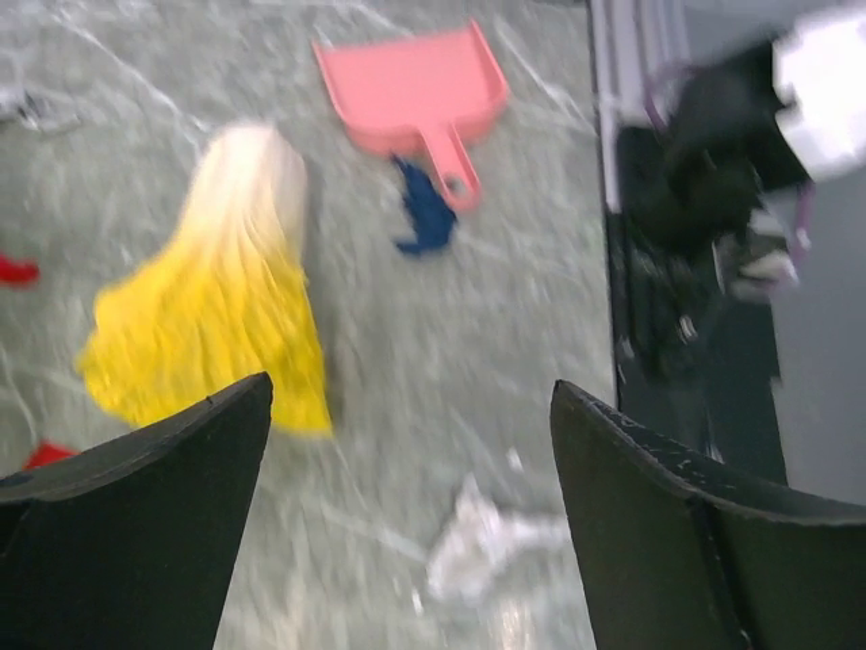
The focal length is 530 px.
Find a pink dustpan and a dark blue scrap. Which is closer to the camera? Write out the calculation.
Pink dustpan: pixel (428, 94), depth ≈ 44.6 cm
Dark blue scrap: pixel (435, 220), depth ≈ 39.2 cm
Comparison: 39.2 < 44.6
Closer to the camera: dark blue scrap
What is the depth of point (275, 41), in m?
0.452
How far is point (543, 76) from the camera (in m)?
0.466
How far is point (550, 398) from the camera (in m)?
0.370
